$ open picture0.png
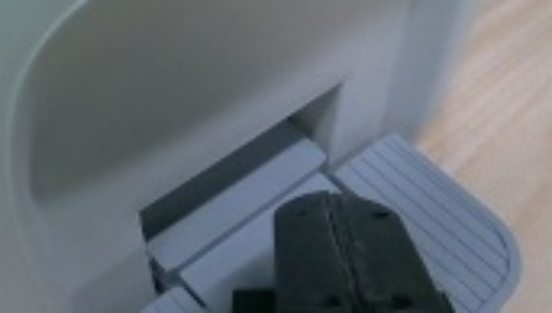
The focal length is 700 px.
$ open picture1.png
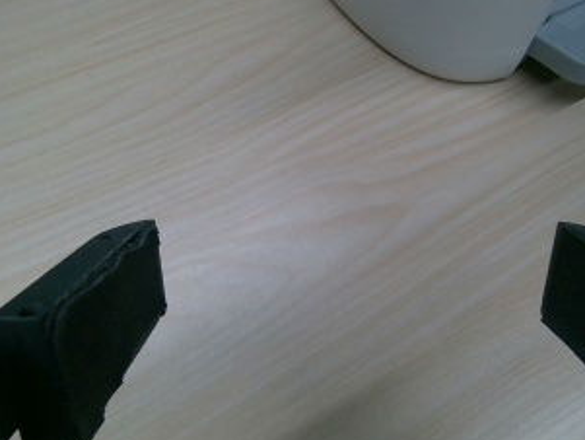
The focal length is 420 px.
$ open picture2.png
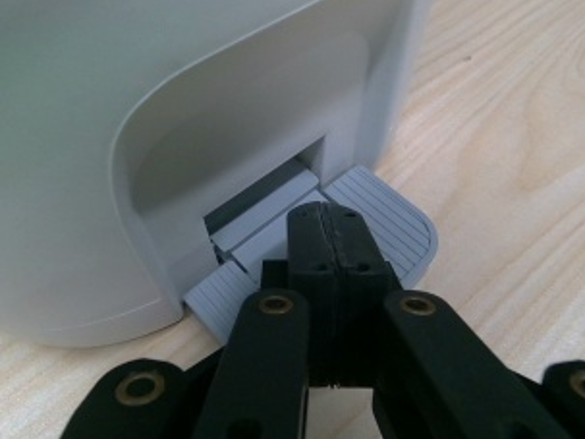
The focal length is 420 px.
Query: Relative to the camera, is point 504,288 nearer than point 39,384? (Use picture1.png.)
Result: no
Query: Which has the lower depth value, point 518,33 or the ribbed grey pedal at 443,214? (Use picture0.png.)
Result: I'd say the ribbed grey pedal at 443,214.
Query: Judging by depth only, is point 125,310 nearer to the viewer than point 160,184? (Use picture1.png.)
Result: yes
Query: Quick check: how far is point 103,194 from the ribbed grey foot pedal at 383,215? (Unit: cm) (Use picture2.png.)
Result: Roughly 8.1 cm in a straight line.
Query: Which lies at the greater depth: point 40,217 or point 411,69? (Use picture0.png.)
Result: Probably point 411,69.
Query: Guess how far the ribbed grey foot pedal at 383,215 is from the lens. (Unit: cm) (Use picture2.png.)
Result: The ribbed grey foot pedal at 383,215 sits about 12.3 cm away.
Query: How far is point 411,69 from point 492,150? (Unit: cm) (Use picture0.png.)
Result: My estimate is 3.5 cm.
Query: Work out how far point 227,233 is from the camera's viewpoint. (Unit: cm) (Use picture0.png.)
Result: It's roughly 12.0 cm from the lens.
